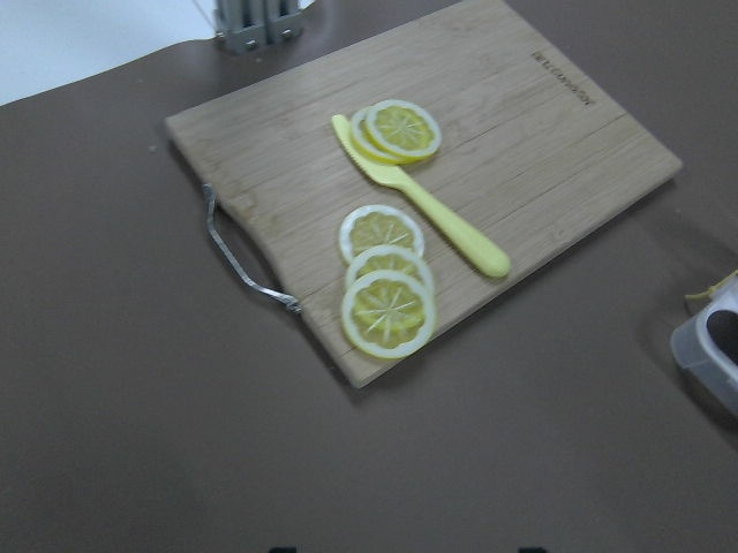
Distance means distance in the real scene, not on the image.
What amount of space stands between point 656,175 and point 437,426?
272 mm

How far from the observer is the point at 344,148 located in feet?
1.32

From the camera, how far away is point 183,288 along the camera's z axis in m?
0.35

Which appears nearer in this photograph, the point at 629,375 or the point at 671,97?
the point at 629,375

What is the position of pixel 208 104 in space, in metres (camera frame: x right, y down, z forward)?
(-0.122, -0.133, 0.406)

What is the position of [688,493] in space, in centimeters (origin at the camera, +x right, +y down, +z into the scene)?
(20.0, 13.4, 33.5)

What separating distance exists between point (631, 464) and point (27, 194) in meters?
0.44

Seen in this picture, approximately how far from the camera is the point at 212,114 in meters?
0.40

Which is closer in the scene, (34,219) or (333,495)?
(333,495)

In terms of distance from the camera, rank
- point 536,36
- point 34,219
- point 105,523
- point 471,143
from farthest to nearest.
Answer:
point 536,36, point 471,143, point 34,219, point 105,523

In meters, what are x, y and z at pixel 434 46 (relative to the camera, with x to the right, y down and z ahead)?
(0.056, -0.201, 0.463)

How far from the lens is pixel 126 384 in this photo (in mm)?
322

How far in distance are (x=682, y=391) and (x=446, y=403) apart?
0.17 metres

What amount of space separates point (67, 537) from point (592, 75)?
535 mm

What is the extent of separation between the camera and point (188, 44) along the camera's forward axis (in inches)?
17.70

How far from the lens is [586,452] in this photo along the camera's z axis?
0.34 meters

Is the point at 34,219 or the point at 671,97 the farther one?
the point at 671,97

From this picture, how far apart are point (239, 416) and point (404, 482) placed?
0.11m

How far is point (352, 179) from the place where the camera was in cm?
39.1

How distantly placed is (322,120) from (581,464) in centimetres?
30.2

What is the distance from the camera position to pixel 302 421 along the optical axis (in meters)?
0.33

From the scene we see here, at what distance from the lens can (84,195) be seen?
37.5 cm

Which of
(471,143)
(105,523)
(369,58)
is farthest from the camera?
(369,58)
